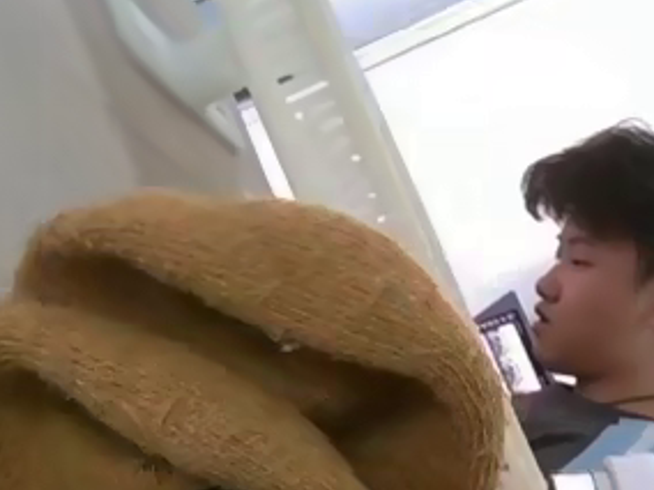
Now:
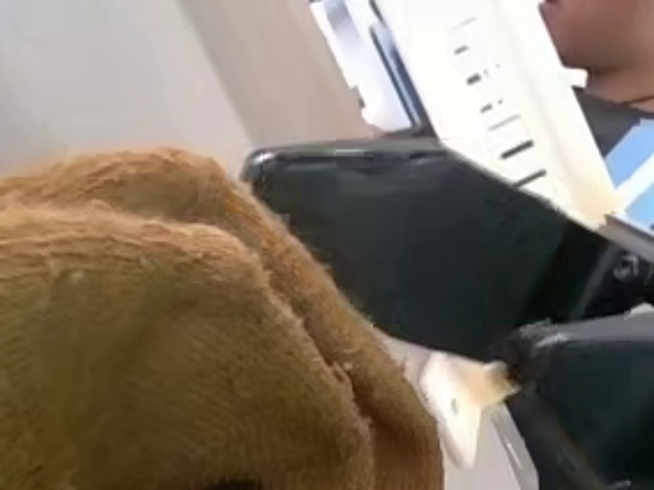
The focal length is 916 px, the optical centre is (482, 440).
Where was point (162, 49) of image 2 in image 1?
hidden
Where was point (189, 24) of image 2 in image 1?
hidden
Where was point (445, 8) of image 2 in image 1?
hidden
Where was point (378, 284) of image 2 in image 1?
out of view
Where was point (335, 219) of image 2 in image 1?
out of view
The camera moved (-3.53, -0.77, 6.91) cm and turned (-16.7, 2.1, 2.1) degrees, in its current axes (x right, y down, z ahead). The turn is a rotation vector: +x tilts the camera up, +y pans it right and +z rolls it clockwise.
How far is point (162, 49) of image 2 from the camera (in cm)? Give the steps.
Same point in image 1: hidden, so can't triangulate
Depth by eye ≈ 25.6 cm
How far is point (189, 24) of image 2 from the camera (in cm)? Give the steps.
Same point in image 1: hidden, so can't triangulate
Depth by eye ≈ 28.9 cm
